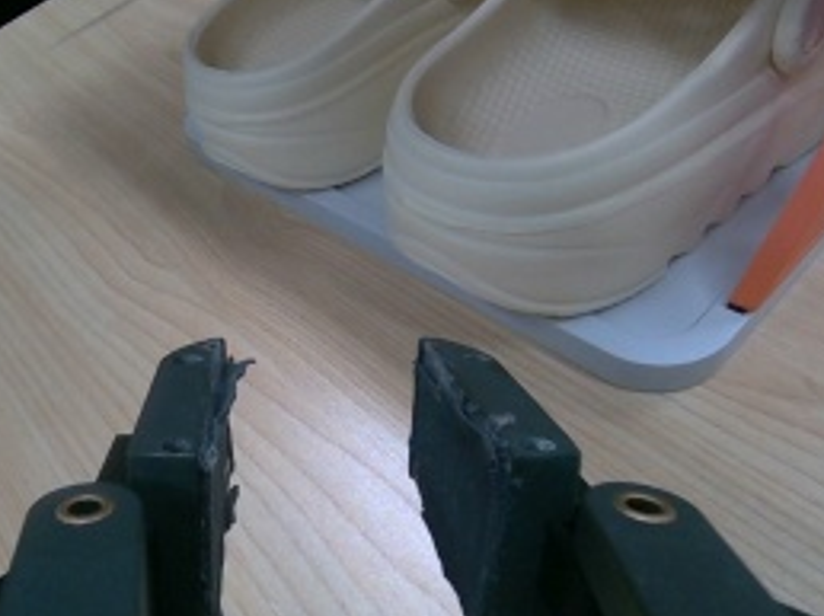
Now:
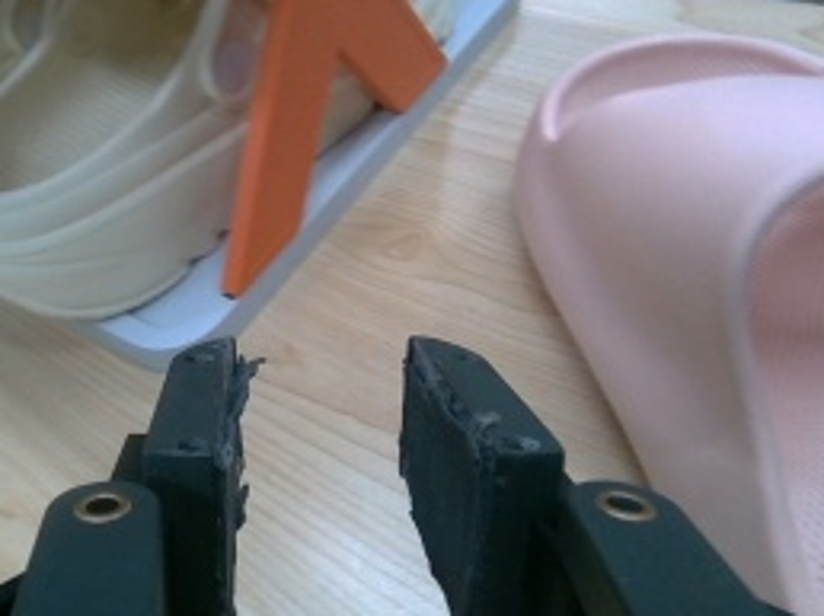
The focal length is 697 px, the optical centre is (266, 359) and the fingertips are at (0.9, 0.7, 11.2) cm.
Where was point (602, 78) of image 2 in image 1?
out of view
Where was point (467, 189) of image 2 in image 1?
out of view
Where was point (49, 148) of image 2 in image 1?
[497, 107]
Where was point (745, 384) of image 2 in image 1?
out of view
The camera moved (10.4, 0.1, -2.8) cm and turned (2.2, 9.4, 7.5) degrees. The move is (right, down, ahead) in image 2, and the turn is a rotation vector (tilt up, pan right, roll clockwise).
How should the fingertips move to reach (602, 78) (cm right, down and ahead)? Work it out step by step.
In image 1: out of view, so can't triangulate
Estimated depth ≈ 22.0 cm
Right of the camera ≈ 10.7 cm
Down from the camera ≈ -9.0 cm
From the fingertips = (right, down, depth) - fingertips = (10.7, -9.0, 22.0) - (0.9, 0.7, 11.2) = (9.8, -9.7, 10.8) cm
Between the fingers? no
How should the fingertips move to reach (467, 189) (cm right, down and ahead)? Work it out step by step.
In image 1: out of view, so can't triangulate
Estimated depth ≈ 25.7 cm
Right of the camera = (x - centre x) * depth / focal length = (467 - 266) * 25.7 / 697 = 7.4 cm
Down from the camera = (y - centre y) * depth / focal length = (189 - 359) * 25.7 / 697 = -6.3 cm
From the fingertips = (right, down, depth) - fingertips = (7.4, -6.3, 25.7) - (0.9, 0.7, 11.2) = (6.5, -7.0, 14.5) cm
Between the fingers? no
